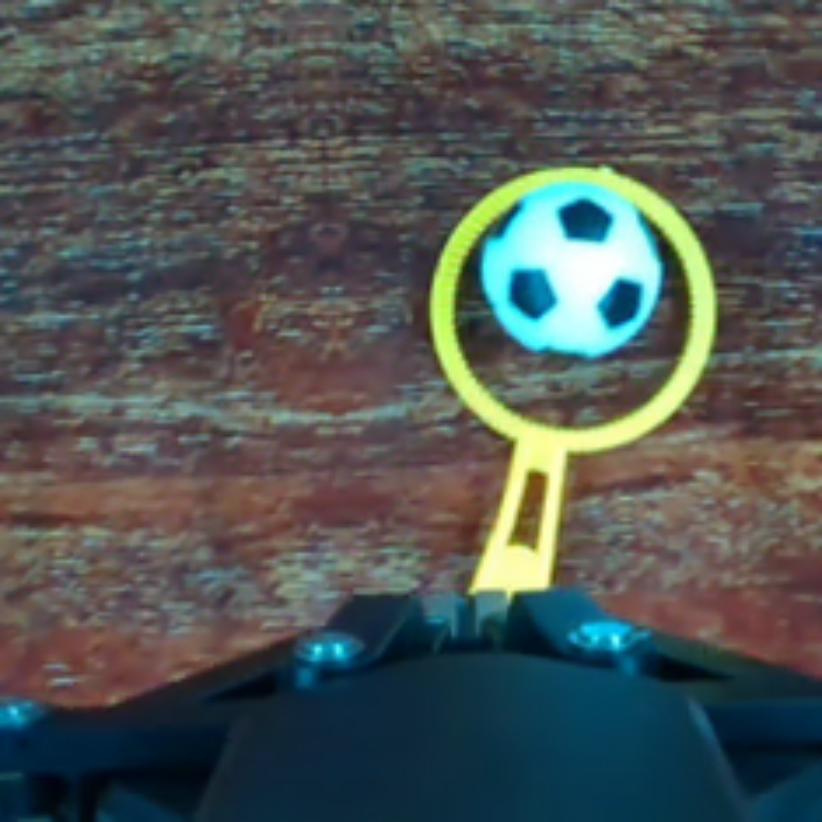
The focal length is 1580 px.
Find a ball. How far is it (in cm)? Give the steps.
Pixel: (571, 257)
Opposite edges: (512, 334), (636, 210)
Span in pixels = √((636 − 512)² + (334 − 210)²) = 175 px
Real span ≈ 3.3 cm
Distance = focal length × real span / span in pixels = 1580 × 3.3 / 175 = 29.8 cm
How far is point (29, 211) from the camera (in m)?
0.326
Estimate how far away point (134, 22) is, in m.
0.326
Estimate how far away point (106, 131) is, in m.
0.326
